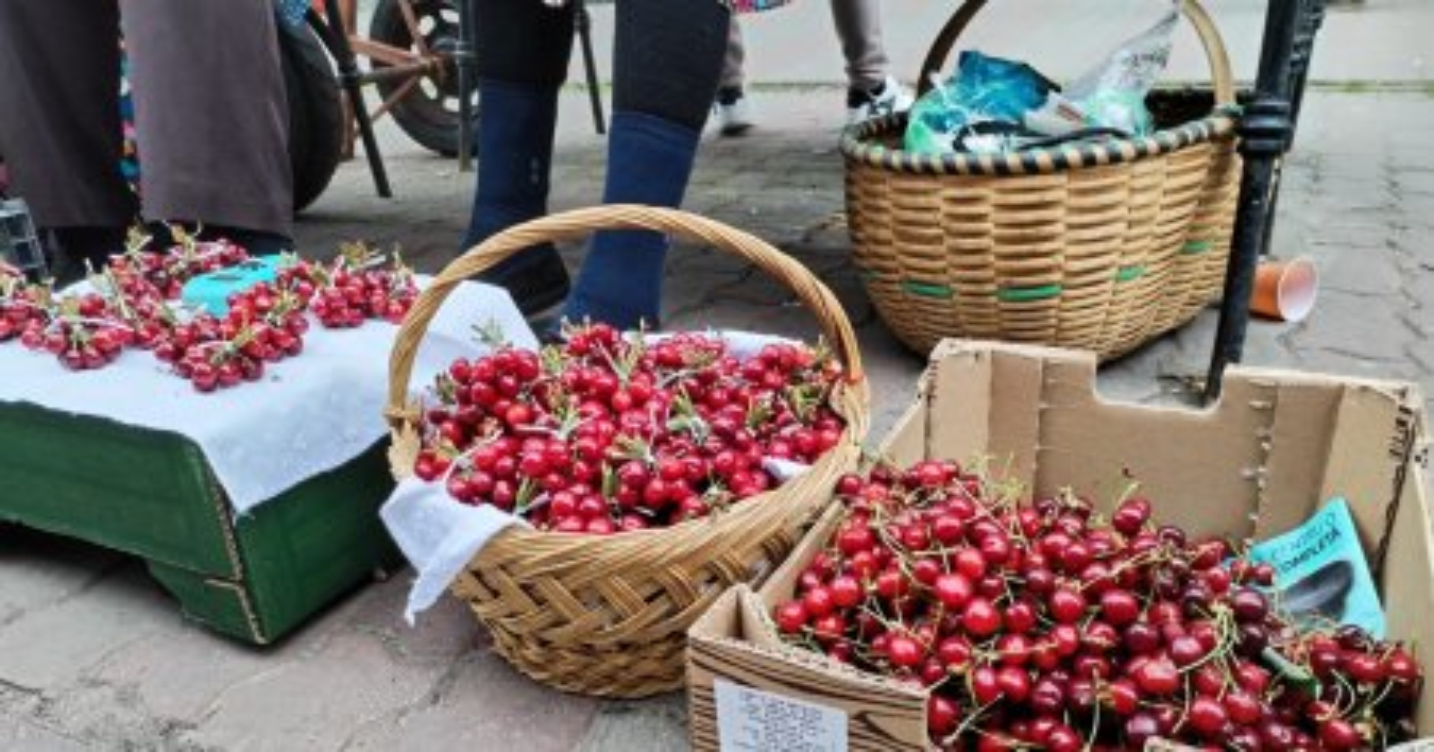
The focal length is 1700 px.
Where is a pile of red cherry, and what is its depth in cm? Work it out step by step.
Pixel: (626, 428)
Opposite edges: (425, 444), (833, 412)
Apparent span = sqrt((833 - 425)**2 + (444 - 412)**2) = 409 px
True span ~ 35.2 cm
Depth = focal length * true span / apparent span = 1700 * 35.2 / 409 = 146.3 cm
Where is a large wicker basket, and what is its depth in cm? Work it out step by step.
Pixel: (626, 571)
Opposite edges: (581, 693), (702, 221)
Apparent span = sqrt((702 - 581)**2 + (693 - 221)**2) = 487 px
True span ~ 38.6 cm
Depth = focal length * true span / apparent span = 1700 * 38.6 / 487 = 134.7 cm
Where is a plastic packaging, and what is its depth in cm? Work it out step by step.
Pixel: (976, 106)
Opposite edges: (903, 144), (1040, 74)
Apparent span = sqrt((1040 - 903)**2 + (144 - 74)**2) = 154 px
True span ~ 18.2 cm
Depth = focal length * true span / apparent span = 1700 * 18.2 / 154 = 200.9 cm
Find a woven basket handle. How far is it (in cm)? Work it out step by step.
Pixel: (591, 224)
Opposite edges: (419, 294), (820, 282)
Apparent span = sqrt((820 - 419)**2 + (294 - 282)**2) = 401 px
True span ~ 33.7 cm
Depth = focal length * true span / apparent span = 1700 * 33.7 / 401 = 142.9 cm
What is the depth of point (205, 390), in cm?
152.6
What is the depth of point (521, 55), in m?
2.04
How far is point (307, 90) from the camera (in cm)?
260.0
